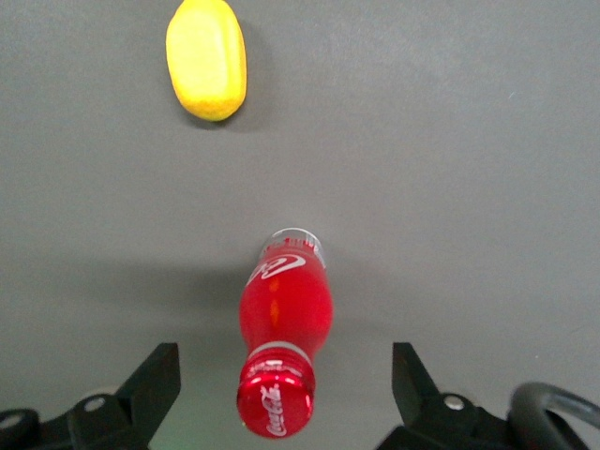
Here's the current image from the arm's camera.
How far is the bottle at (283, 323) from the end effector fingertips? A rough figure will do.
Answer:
I'd put it at 13 millimeters.
